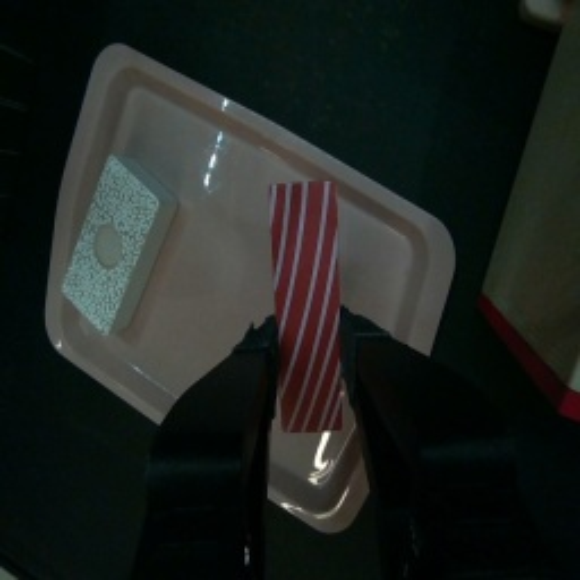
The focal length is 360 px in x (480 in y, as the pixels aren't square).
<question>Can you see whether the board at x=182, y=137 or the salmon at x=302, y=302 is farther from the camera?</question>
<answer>The board</answer>
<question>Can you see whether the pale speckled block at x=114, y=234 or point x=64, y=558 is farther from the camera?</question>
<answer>Point x=64, y=558</answer>
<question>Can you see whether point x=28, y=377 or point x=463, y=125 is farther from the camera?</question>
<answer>Point x=28, y=377</answer>
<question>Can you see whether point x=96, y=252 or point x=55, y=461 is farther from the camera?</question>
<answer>Point x=55, y=461</answer>
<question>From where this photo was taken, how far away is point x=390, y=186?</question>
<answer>7.3 inches</answer>
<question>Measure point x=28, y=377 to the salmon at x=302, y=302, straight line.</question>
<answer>8.8 inches</answer>
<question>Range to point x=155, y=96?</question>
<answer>8.1 inches</answer>
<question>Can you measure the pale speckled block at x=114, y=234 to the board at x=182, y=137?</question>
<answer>2.2 inches</answer>
